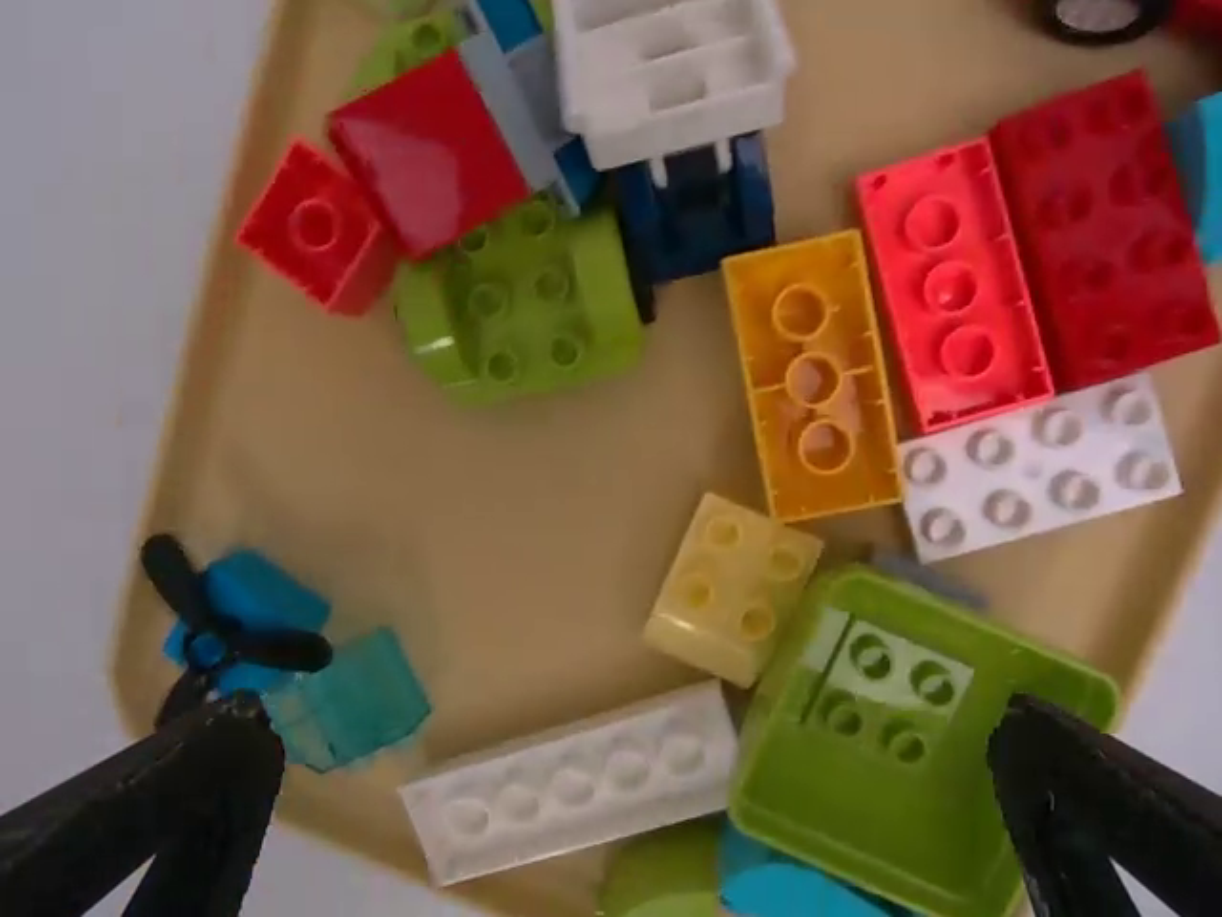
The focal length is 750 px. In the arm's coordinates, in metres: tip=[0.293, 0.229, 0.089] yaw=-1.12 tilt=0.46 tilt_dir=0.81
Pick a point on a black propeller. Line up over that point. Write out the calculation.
Black propeller: at (291, 650)
Where the gripper would land: (694, 590)
Gap right in the image: about -0.108 m
Gap up in the image: about -0.018 m
Image right, in the arm's axes = (cos(yaw), sin(yaw)) = (cos(-1.12), sin(-1.12)) = (0.436, -0.900)
Image up, in the arm's axes = (-sin(yaw), cos(yaw)) = (0.900, 0.436)
Move = gap right * image right + gap up * image up = -0.108 * (0.436, -0.900) + (-0.018) * (0.900, 0.436) = (-0.063, 0.089) m
Goal = tip + move = (0.293, 0.229) + (-0.063, 0.089) = (0.230, 0.318) m
Distance to move = sqrt((-0.063)^2 + 0.089^2) = 0.109 m
Lined up already (within 0.02 m)? 0.109 >= 0.02, so no
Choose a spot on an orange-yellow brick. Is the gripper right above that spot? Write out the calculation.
Orange-yellow brick: at (799, 297)
Where the gripper would land: (694, 590)
Gap right in the image: about 0.026 m
Gap up in the image: about 0.073 m
Image right, in the arm's axes = (cos(yaw), sin(yaw)) = (cos(-1.12), sin(-1.12)) = (0.436, -0.900)
Image up, in the arm's axes = (-sin(yaw), cos(yaw)) = (0.900, 0.436)
Move = gap right * image right + gap up * image up = 0.026 * (0.436, -0.900) + 0.073 * (0.900, 0.436) = (0.077, 0.008) m
Goal = tip + move = (0.293, 0.229) + (0.077, 0.008) = (0.370, 0.237) m
Distance to move = sqrt(0.077^2 + 0.008^2) = 0.077 m
Lined up (within 0.02 m)? 0.077 >= 0.02, so no
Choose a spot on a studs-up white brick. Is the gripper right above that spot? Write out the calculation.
Studs-up white brick: at (1079, 457)
Where the gripper would land: (694, 590)
Gap right in the image: about 0.096 m
Gap up in the image: about 0.033 m
Image right, in the arm's axes = (cos(yaw), sin(yaw)) = (cos(-1.12), sin(-1.12)) = (0.436, -0.900)
Image up, in the arm's axes = (-sin(yaw), cos(yaw)) = (0.900, 0.436)
Move = gap right * image right + gap up * image up = 0.096 * (0.436, -0.900) + 0.033 * (0.900, 0.436) = (0.072, -0.072) m
Goal = tip + move = (0.293, 0.229) + (0.072, -0.072) = (0.365, 0.157) m
Distance to move = sqrt(0.072^2 + (-0.072)^2) = 0.102 m
Lined up (within 0.02 m)? 0.102 >= 0.02, so no
